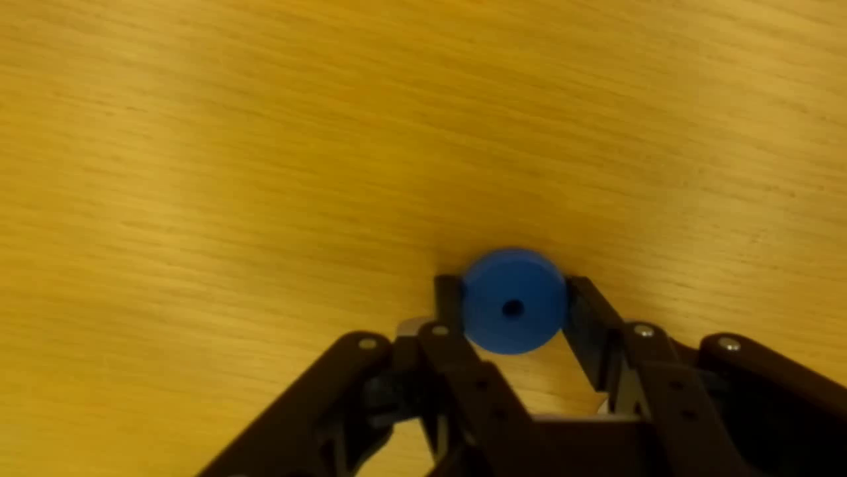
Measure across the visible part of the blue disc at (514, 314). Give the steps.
Real size: about 3.6 cm
Opposite edges: (514, 248), (514, 354)
Size in the image = 354 - 248 = 106 px
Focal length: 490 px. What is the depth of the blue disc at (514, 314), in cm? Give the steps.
Depth = focal length * real size / size in the image = 490 * 3.6 / 106 = 16.6 cm
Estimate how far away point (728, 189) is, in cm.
16.1
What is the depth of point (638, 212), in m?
0.163
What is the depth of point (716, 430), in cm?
8.4
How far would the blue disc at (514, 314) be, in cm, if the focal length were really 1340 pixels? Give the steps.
Depth = focal length * real size / size in the image = 1340 * 3.6 / 106 = 45.5 cm
